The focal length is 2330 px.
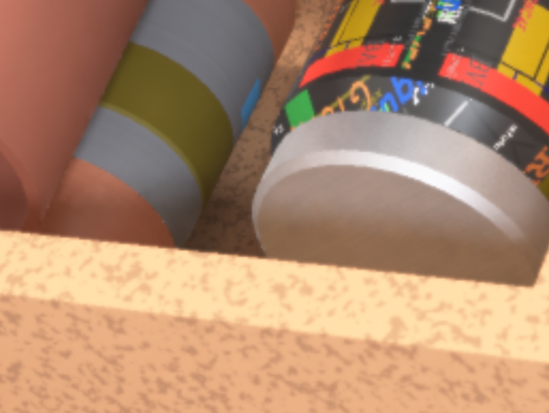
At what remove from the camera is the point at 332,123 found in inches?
18.86

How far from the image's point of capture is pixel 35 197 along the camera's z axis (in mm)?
479

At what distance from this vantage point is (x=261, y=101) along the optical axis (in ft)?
1.94

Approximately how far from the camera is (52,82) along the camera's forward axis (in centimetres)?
47.5

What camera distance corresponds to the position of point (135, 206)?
525 mm
